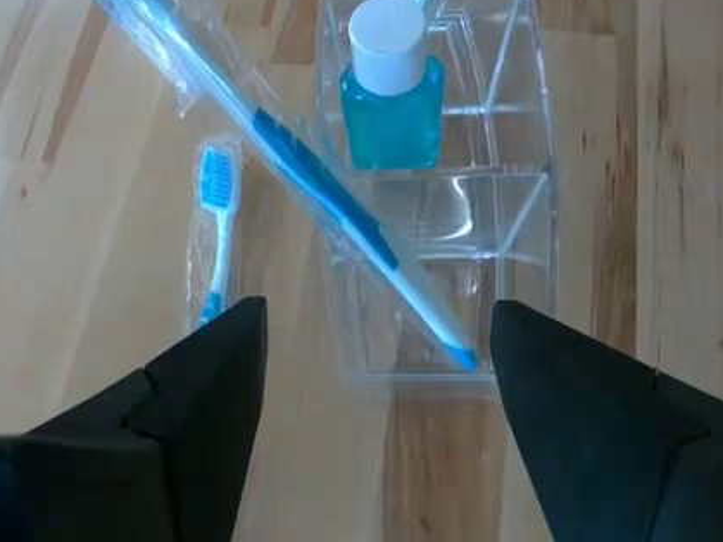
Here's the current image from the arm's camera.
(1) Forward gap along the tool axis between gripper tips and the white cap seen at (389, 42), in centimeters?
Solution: Still 7.0 cm.
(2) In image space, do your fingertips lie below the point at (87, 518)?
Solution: No.
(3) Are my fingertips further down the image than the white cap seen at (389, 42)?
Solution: Yes.
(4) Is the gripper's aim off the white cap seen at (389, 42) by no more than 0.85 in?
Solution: no
